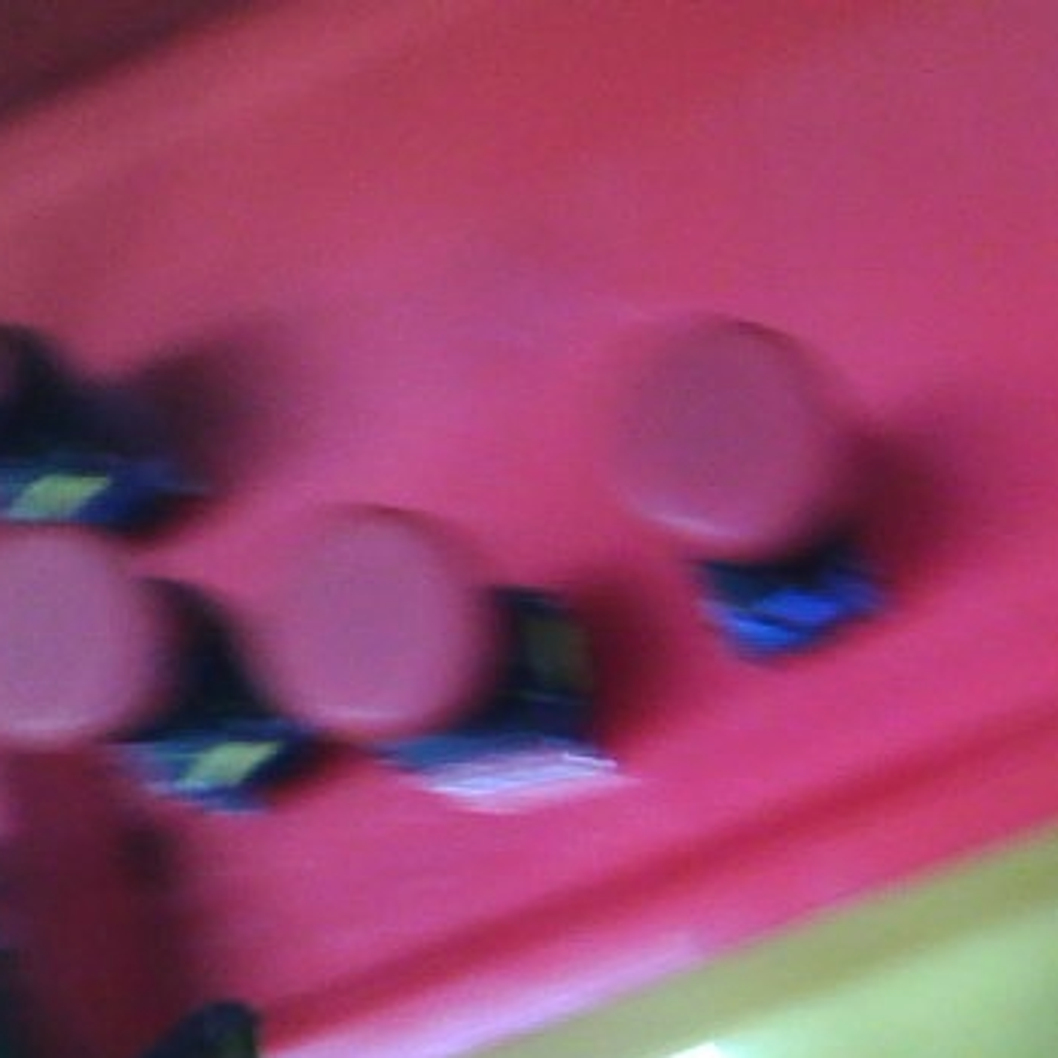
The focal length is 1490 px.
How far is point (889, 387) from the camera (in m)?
0.307
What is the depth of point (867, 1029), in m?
0.285
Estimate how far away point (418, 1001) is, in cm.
26.9
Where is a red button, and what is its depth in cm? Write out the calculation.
Pixel: (381, 624)
Endpoints: (275, 599), (499, 655)
Apparent span = sqrt((499 - 275)**2 + (655 - 599)**2) = 231 px
Physical span ~ 3.6 cm
Depth = focal length * physical span / apparent span = 1490 * 3.6 / 231 = 23.2 cm
